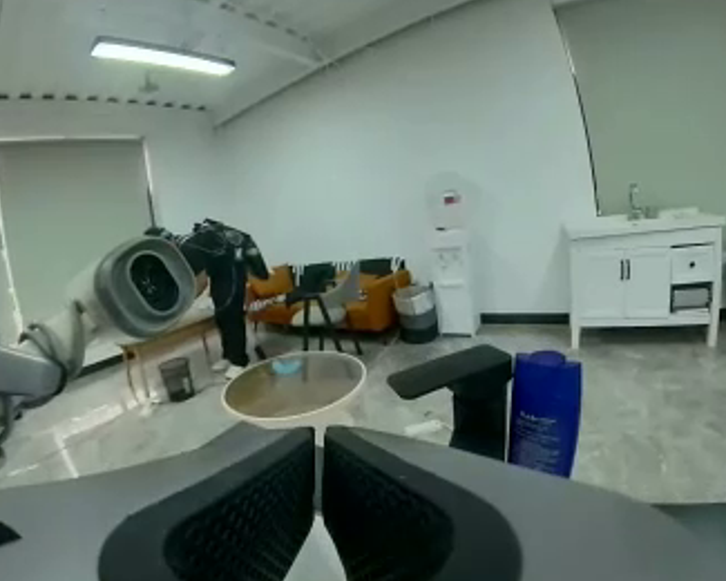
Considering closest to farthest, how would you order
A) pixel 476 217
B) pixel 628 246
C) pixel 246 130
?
pixel 628 246, pixel 476 217, pixel 246 130

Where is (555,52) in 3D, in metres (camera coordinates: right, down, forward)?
(1.419, -1.652, 1.936)

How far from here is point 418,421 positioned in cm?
164.6

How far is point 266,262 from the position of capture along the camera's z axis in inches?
148.30

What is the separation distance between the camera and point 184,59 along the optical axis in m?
1.835

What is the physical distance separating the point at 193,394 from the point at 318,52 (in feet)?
9.890

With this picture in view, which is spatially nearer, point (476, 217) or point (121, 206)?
point (476, 217)

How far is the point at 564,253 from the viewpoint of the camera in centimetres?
229.6

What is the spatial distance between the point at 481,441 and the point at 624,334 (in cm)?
241.5

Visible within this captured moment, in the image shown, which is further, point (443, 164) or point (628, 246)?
point (443, 164)

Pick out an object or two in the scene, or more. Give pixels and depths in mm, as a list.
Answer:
- dryer (146, 284): 193 mm

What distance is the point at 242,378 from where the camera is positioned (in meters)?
1.366

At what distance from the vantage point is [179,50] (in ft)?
5.836

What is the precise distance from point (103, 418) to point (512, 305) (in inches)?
120.52

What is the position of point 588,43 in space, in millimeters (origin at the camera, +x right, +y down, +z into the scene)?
(1659, -1697, 1835)

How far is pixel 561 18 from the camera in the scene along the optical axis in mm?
1858

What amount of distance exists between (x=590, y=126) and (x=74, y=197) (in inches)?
178.17

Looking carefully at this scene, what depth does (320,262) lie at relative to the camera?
11.114 ft
